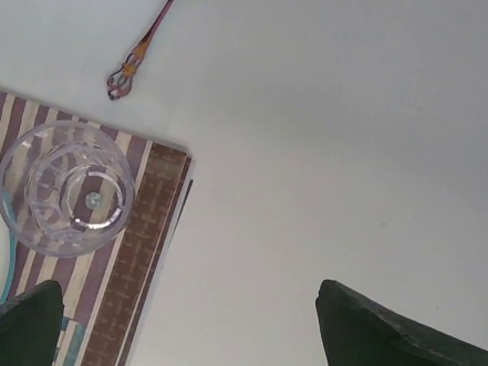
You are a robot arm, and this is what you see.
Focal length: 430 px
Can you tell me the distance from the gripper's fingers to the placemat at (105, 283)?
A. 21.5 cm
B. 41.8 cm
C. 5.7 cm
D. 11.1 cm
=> A
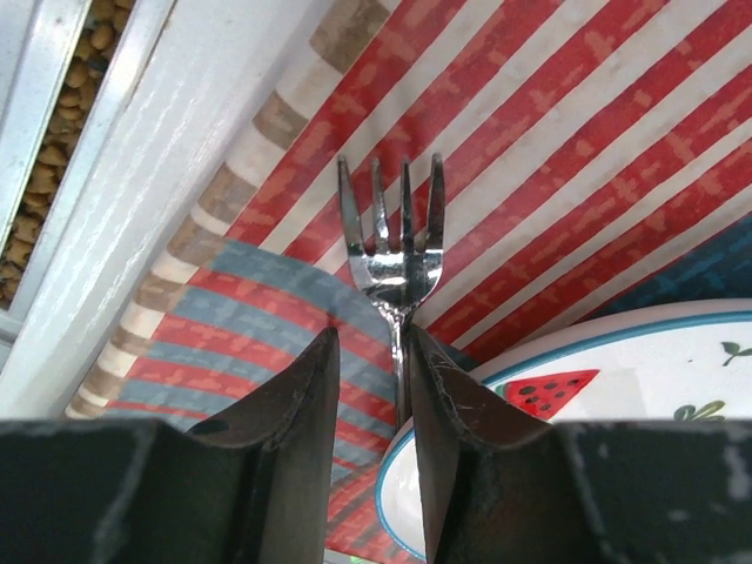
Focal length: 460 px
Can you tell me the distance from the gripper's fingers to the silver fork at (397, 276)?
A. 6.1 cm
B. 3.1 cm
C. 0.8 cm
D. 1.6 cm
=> B
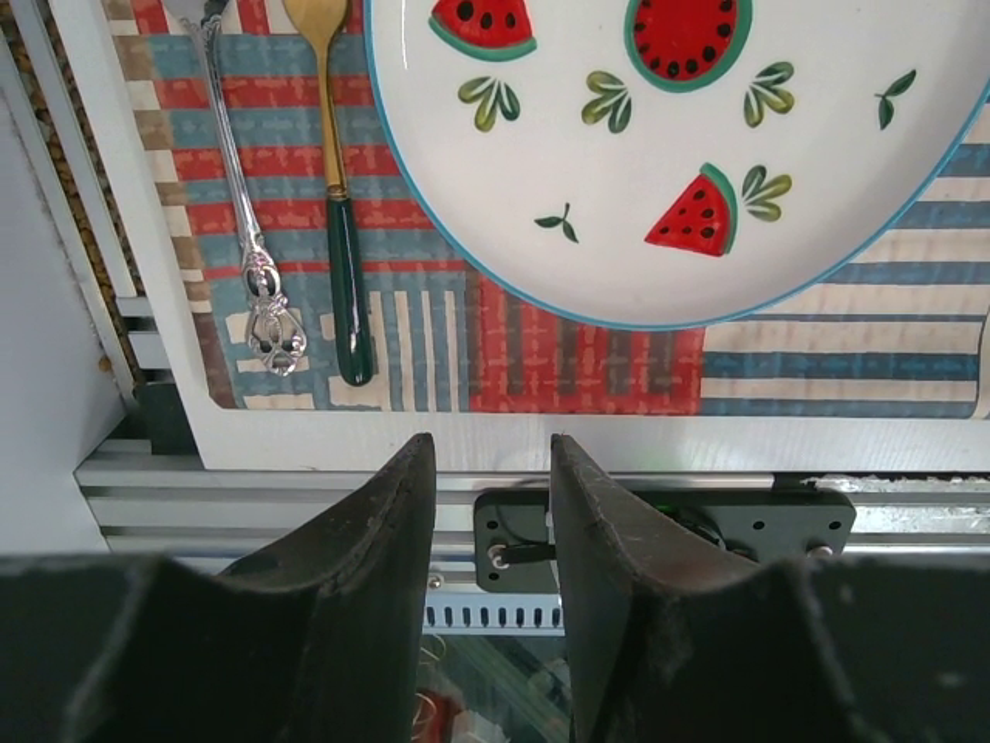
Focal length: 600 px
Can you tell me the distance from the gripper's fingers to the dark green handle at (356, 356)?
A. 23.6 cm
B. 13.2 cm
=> B
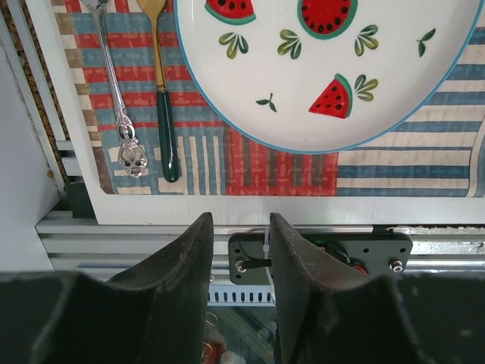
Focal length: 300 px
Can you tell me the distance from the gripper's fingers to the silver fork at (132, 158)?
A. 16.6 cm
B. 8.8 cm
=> A
